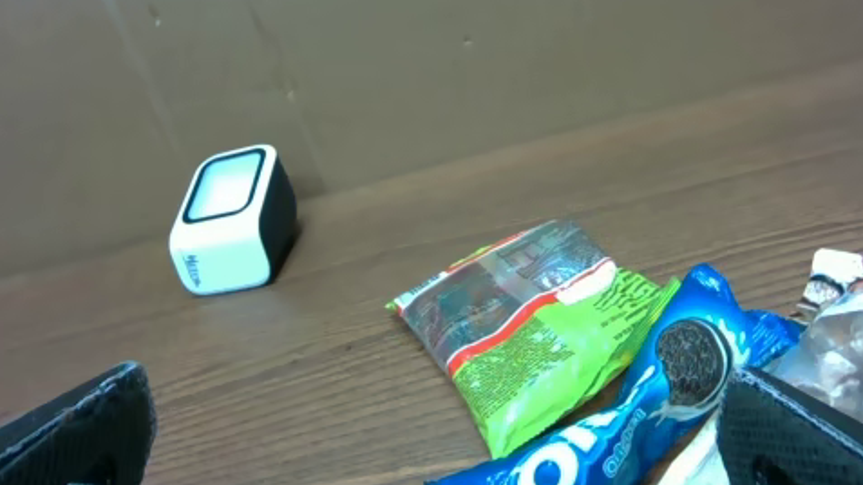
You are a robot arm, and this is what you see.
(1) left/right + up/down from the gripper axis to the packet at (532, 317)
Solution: Right 5.6 centimetres and down 14.2 centimetres.
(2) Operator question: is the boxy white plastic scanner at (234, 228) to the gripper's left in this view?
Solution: Yes.
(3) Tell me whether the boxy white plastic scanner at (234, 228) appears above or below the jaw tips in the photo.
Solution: Above.
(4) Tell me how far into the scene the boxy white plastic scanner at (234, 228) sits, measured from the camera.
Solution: 49.6 centimetres.
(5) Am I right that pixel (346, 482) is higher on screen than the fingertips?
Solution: No.
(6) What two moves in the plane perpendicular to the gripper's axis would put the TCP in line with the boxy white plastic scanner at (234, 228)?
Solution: Left 17.0 centimetres and down 17.3 centimetres.
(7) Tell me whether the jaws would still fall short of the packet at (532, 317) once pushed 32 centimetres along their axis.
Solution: No.
